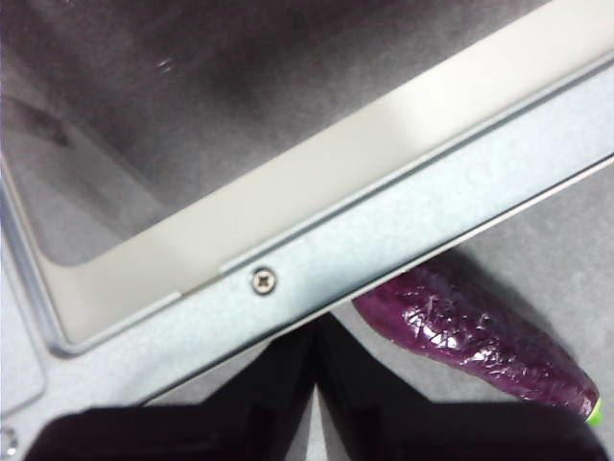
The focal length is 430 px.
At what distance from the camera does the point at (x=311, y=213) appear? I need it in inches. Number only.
4.5
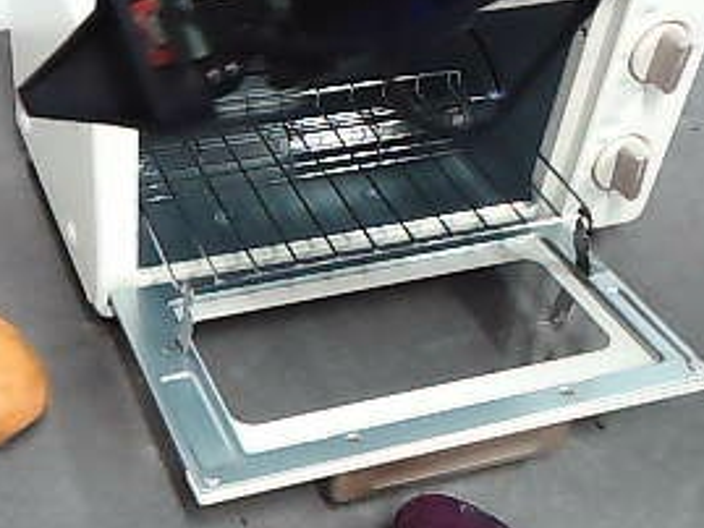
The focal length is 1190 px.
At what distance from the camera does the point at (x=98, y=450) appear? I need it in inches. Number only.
24.0
